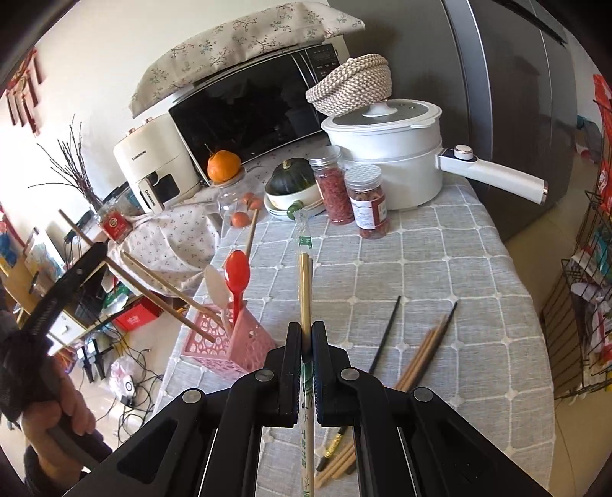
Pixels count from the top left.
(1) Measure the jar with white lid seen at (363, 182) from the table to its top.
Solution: Its top is 11.5 cm up.
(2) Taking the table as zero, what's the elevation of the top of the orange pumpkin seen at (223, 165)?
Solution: It reaches 18.8 cm.
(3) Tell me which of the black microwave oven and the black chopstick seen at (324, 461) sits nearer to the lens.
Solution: Pretty sure it's the black chopstick.
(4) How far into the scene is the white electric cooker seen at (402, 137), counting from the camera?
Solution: Depth: 30.0 cm.
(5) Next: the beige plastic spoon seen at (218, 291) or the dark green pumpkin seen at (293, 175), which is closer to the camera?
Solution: The beige plastic spoon is closer to the camera.
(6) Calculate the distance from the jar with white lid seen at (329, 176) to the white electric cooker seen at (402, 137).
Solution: ~14.0 cm
